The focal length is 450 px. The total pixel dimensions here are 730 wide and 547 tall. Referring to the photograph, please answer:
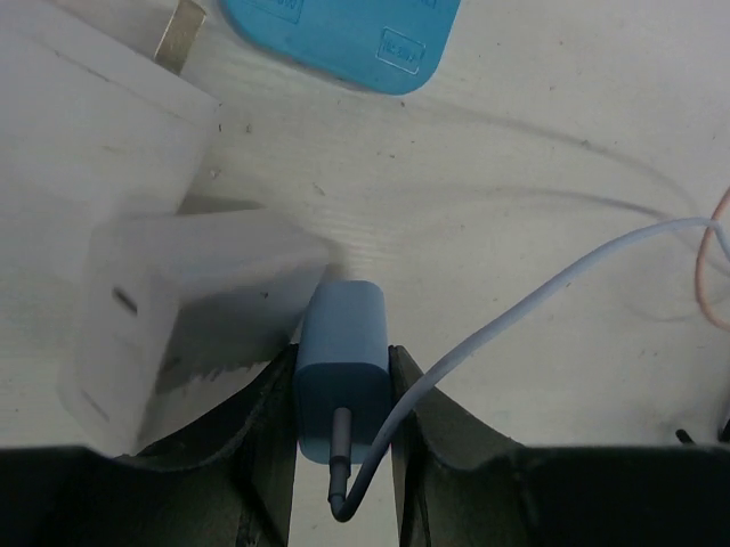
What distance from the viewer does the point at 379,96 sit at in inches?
5.76

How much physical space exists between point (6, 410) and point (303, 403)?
0.340 feet

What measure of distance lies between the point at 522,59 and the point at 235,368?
145mm

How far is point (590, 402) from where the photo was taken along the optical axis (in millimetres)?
279

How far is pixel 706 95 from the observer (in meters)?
0.205

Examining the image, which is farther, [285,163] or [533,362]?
[533,362]

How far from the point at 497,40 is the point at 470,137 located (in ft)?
0.110

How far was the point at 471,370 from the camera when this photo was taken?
0.726 ft

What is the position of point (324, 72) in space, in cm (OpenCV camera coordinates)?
(-1.5, -6.3, 13.6)

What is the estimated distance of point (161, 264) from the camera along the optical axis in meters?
0.091

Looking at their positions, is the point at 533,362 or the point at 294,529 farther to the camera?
the point at 533,362

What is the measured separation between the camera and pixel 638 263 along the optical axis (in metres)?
0.238

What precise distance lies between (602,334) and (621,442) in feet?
0.389

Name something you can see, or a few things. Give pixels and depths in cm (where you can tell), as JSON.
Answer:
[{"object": "white adapter block", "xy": [172, 307], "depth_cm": 9.0}, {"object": "white cable", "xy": [540, 293]}, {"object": "bright blue flat case", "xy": [343, 33], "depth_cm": 11.9}, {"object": "small light-blue charger", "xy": [343, 342], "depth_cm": 12.1}]

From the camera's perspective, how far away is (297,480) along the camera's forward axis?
0.346ft

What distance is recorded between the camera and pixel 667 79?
19.2 centimetres

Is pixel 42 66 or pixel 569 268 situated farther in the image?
pixel 569 268

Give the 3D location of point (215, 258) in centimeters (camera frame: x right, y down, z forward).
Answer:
(-3.6, -0.4, 10.2)
